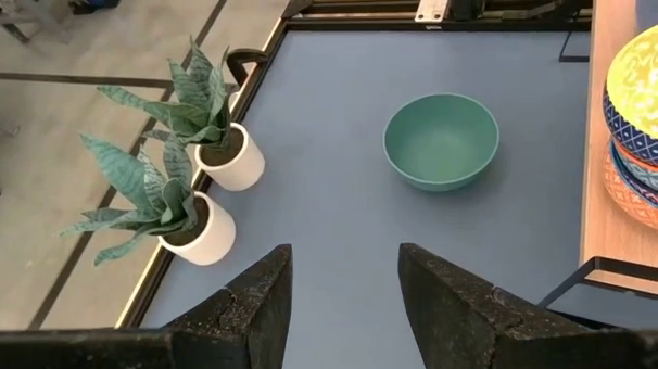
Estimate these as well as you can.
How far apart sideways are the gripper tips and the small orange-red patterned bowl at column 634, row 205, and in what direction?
right by 23.3cm
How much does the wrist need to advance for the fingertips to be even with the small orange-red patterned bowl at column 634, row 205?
15.1cm
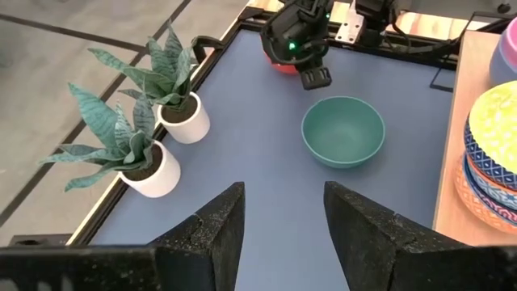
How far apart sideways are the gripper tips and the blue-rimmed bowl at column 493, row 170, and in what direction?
right by 19.3cm
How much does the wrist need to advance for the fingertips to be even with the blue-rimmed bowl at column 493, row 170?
11.1cm
